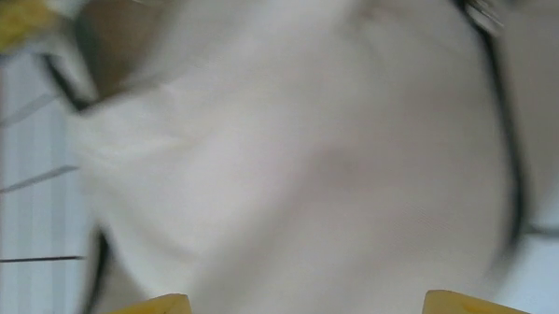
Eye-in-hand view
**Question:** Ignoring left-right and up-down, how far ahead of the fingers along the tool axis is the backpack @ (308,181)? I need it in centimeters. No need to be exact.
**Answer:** 10cm.

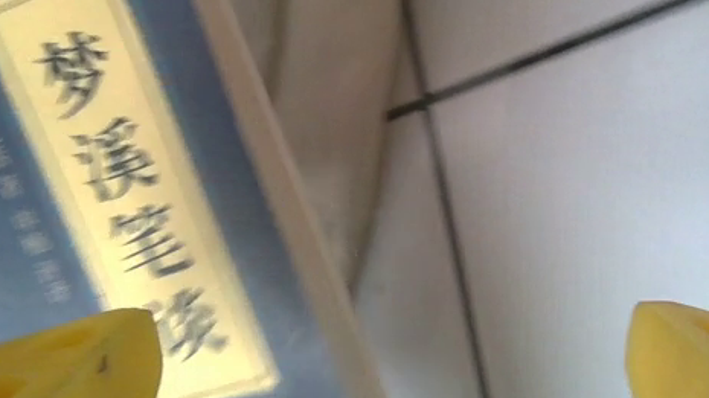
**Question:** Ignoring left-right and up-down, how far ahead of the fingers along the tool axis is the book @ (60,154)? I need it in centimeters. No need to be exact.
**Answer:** 3cm.

